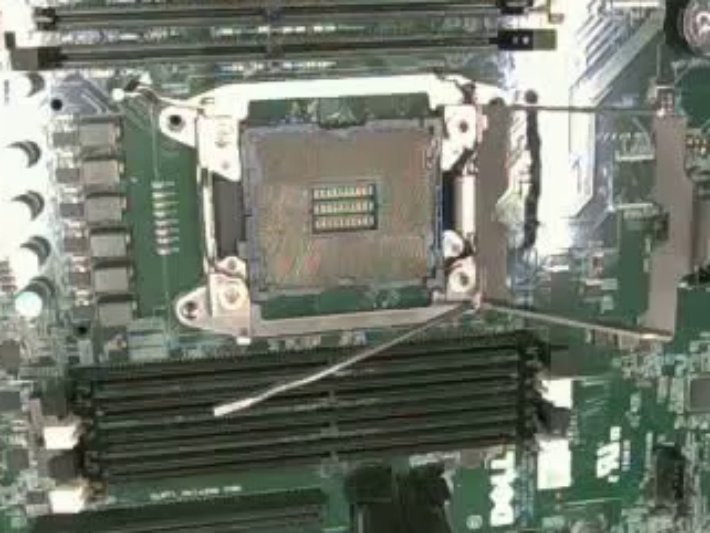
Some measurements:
Point to a socket.
337,211
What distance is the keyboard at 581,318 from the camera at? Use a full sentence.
This image doesn't seem to have a keyboard in it.
